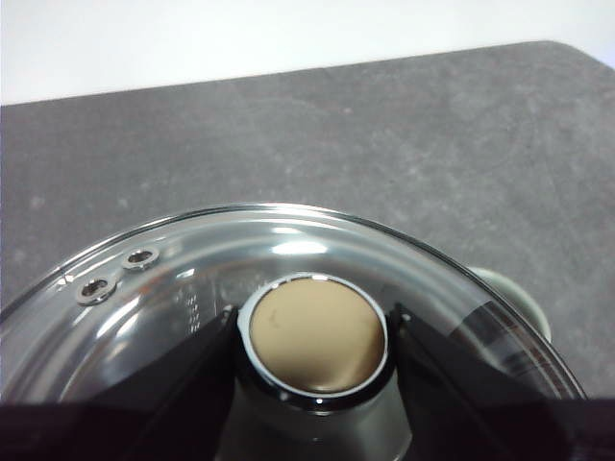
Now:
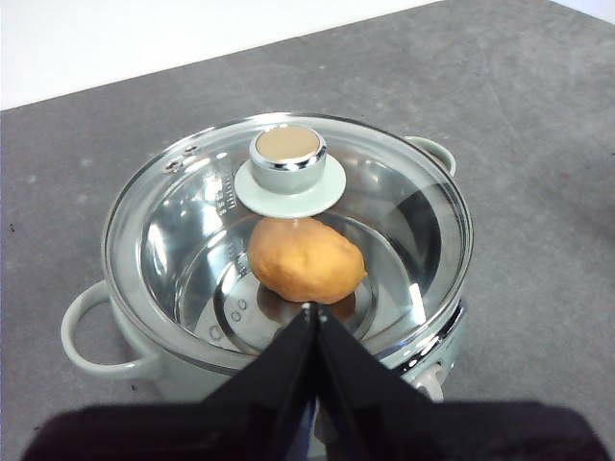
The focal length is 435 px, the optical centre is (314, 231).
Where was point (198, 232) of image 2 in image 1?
hidden
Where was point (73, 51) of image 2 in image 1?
[48, 52]
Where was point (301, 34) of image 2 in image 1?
[326, 64]
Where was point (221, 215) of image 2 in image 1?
hidden
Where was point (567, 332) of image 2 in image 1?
out of view
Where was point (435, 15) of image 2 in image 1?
[480, 64]
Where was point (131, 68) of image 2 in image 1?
[119, 80]
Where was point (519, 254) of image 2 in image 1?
hidden
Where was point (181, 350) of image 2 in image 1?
out of view
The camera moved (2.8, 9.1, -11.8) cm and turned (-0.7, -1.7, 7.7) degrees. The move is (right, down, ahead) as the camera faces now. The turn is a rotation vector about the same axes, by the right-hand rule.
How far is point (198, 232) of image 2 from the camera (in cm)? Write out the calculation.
Match in image 1: hidden, so can't triangulate
Estimated depth ≈ 35.3 cm
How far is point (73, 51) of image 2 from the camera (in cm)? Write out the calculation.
Match in image 1: (48, 52)
Lens distortion: small
Without the rotation = (48, 52) rotated by (0.7, 1.7, -7.7) degrees = (43, 85)
Shift in y = 85 − 51 = 34 px
Pixels from centre = 85 − 231 = -146 px
Depth = (focal length × move down − pixels from centre × move ahead) ÷ shift = (435 × 9.1 − (-146) × (-11.8)) ÷ 34 = (3958.5 − 1722.8) ÷ 34 = 2235.7 ÷ 34 = 65.8 cm
